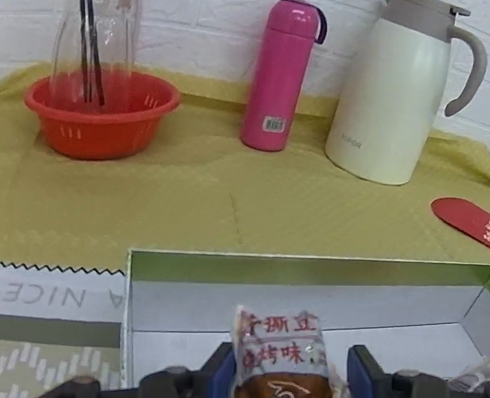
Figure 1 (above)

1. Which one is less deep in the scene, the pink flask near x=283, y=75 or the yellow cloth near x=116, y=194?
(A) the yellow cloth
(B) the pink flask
(A)
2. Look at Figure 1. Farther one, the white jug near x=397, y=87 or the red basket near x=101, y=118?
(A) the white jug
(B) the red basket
(A)
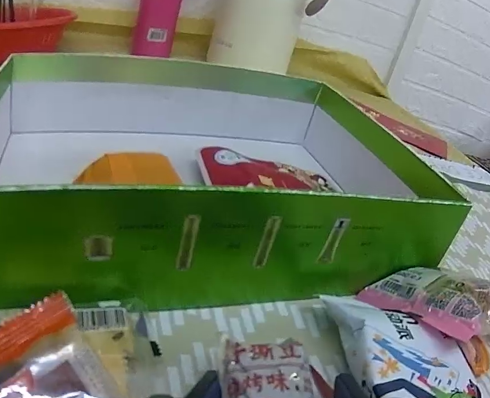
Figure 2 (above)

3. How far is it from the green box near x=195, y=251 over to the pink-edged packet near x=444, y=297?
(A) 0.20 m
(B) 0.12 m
(B)
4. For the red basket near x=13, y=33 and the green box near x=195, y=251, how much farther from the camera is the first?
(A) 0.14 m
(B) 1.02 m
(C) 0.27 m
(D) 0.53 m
(C)
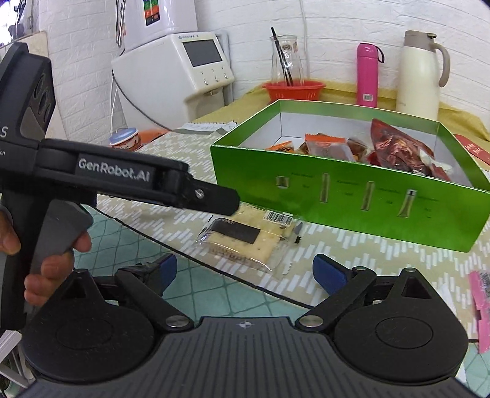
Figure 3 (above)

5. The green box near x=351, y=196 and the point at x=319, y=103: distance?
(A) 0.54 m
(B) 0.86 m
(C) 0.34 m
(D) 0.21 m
(D)
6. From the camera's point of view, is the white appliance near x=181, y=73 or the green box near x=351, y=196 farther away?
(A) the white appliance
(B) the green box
(A)
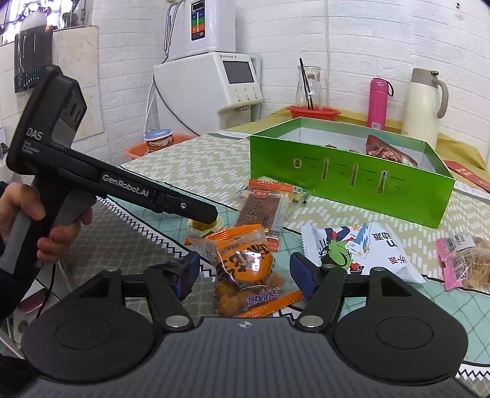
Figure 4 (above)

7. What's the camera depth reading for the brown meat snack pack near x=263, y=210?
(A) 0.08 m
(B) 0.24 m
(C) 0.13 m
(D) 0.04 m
(B)
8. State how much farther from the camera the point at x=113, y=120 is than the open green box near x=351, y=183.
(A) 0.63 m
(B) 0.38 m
(A)
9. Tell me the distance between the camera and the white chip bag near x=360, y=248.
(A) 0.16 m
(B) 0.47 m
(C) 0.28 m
(A)
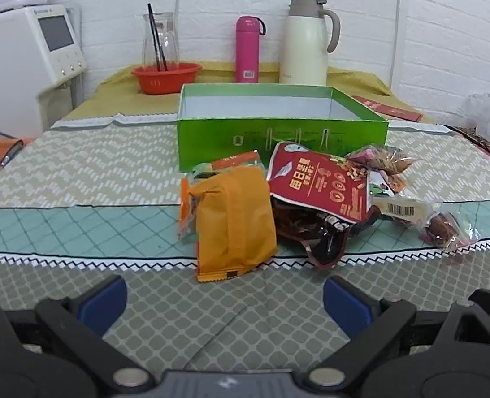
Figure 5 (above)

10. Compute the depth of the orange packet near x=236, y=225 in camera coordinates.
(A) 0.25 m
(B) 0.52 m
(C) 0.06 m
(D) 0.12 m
(A)
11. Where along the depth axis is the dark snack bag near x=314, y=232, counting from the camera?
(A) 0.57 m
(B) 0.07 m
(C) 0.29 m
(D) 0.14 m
(C)
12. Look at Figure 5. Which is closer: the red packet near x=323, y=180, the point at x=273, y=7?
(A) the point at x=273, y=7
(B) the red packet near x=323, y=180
(B)
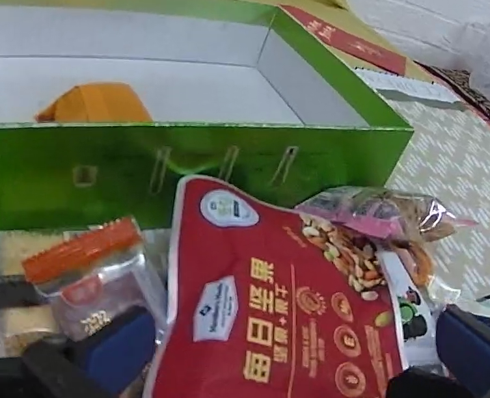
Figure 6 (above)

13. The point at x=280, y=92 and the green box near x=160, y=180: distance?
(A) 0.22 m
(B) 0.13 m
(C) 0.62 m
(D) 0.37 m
(A)
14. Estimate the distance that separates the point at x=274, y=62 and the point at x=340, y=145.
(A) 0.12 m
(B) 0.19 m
(B)
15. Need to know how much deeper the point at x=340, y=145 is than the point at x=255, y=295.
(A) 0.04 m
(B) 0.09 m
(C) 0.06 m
(B)
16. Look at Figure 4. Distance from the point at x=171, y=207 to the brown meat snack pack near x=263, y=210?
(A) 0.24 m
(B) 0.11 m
(B)
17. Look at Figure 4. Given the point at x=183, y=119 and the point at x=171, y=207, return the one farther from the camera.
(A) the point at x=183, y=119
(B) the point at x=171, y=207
(A)
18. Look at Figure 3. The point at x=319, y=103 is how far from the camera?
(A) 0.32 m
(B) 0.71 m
(A)
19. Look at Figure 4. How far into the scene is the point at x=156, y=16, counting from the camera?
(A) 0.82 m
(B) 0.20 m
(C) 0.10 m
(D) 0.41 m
(A)
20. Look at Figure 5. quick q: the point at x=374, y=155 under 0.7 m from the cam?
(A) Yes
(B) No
(A)
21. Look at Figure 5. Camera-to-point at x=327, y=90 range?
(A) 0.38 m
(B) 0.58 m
(B)
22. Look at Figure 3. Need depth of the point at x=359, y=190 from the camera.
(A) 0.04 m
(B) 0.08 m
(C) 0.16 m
(C)
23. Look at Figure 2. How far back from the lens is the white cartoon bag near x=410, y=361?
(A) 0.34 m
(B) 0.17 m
(B)
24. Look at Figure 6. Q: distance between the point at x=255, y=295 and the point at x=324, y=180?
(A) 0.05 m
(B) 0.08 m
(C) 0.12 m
(C)
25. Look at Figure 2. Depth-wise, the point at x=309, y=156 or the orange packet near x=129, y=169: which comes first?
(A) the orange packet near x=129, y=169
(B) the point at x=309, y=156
(A)
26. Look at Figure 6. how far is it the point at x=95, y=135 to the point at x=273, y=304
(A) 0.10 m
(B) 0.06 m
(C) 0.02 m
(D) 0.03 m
(A)
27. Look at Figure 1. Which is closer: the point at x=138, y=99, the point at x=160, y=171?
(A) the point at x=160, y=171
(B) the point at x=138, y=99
(A)
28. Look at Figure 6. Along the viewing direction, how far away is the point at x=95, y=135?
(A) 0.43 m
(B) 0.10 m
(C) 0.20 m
(C)
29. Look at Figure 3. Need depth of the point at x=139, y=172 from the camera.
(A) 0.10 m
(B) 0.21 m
(A)
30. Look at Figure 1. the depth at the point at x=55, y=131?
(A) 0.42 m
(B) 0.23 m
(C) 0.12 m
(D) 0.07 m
(A)
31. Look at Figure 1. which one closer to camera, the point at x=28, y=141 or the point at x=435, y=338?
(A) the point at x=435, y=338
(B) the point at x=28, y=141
(A)
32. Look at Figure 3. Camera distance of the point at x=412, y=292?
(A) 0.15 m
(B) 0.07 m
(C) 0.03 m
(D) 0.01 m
(B)
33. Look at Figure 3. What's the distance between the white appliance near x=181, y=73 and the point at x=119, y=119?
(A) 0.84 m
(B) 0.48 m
(B)
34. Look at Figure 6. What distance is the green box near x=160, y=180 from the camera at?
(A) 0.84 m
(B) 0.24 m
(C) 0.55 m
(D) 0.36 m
(B)
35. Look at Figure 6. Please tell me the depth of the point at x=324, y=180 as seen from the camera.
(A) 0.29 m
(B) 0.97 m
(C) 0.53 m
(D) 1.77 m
(A)
